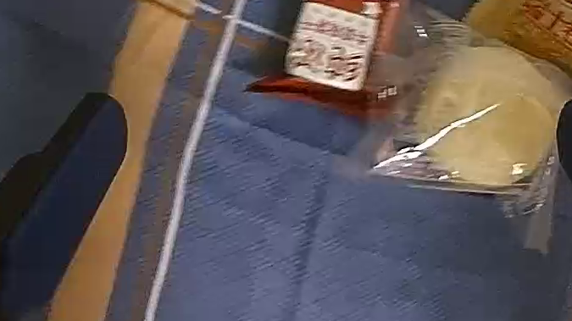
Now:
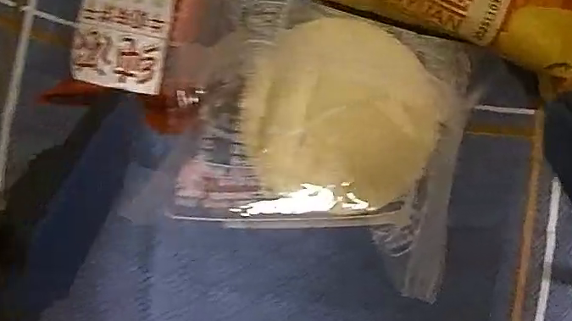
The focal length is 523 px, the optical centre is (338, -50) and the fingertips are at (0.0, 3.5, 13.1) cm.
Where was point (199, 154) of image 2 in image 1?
[391, 136]
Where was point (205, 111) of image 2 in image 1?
[399, 104]
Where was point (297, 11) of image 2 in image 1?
[473, 38]
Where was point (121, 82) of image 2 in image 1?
[330, 79]
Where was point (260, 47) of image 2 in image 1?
[446, 60]
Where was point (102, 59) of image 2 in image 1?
[315, 61]
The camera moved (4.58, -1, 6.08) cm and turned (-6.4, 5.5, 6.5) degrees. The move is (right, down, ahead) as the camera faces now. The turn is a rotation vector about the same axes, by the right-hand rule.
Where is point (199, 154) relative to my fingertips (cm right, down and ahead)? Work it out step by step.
Same point in image 1: (391, 136)
Lens distortion: too large to triangulate
Depth ≈ 13.1 cm
Right of the camera ≈ -3.8 cm
Down from the camera ≈ 5.5 cm
Offset = (right, down, depth) − fingertips = (-3.8, 5.5, 13.1) − (0.0, 3.5, 13.1) = (-3.8, 2.0, 0.0) cm
Would the fingertips close on that exact spot? no
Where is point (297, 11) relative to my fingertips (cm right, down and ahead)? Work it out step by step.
Same point in image 1: (473, 38)
Lens distortion: small
Without the rotation = (473, 38) rotated by (6.4, -5.5, -6.5) degrees = (425, -35)
Shift in x = 425 − 297 = 128 px
Pixels from centre = 425 − 338 = 87 px
Depth = (focal length × move right − pixels from centre × move ahead) ÷ shift = (523 × 4.58 − 87 × 6.08) ÷ 128 = (2395.34 − 528.96) ÷ 128 = 1866.38 ÷ 128 = 14.6 cm
Right of the camera = (x − centre x) × depth ÷ focal length = (297 − 338) × 14.6 ÷ 523 = -1.1 cm
Down from the camera = (y − centre y) × depth ÷ focal length = (11 − (-50)) × 14.6 ÷ 523 = 1.7 cm
Offset = (right, down, depth) − fingertips = (-1.1, 1.7, 14.6) − (0.0, 3.5, 13.1) = (-1.1, -1.8, 1.5) cm
Would the fingertips close on that exact spot? no
